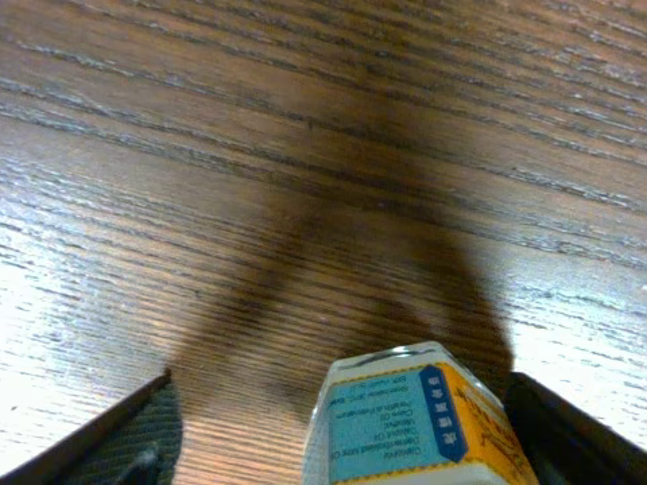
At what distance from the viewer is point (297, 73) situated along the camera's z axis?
0.248 feet

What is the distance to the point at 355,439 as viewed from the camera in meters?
0.074

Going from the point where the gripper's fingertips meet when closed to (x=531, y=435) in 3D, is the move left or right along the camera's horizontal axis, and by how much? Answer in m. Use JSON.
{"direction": "right", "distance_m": 0.035}

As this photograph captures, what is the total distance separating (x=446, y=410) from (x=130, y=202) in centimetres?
6.9

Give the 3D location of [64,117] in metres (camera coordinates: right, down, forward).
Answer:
(-0.046, -0.022, 0.080)

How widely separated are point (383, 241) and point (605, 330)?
5.4 cm

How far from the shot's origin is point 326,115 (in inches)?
3.06

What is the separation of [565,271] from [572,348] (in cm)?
1.9

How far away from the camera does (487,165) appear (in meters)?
0.080

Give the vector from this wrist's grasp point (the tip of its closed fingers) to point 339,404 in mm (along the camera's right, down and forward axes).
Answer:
(-1, -3, -12)

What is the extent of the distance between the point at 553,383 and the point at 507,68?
0.229 ft

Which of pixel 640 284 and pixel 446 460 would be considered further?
pixel 640 284

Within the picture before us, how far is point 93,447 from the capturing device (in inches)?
2.60

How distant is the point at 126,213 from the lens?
0.283 ft

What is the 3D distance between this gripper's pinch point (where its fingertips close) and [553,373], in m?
0.048

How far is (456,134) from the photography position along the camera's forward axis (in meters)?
0.078

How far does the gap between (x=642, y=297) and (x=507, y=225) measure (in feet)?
0.114

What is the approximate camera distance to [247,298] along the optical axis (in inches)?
3.62

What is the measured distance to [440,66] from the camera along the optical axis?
2.91 inches

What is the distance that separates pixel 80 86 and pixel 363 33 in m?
0.050

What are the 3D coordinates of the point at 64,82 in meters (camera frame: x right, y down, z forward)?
(-0.045, -0.028, 0.078)

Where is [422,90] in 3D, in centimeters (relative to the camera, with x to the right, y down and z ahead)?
(1.7, -2.6, 7.5)

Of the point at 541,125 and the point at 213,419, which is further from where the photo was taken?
the point at 213,419

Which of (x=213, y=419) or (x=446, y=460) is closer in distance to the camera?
(x=446, y=460)
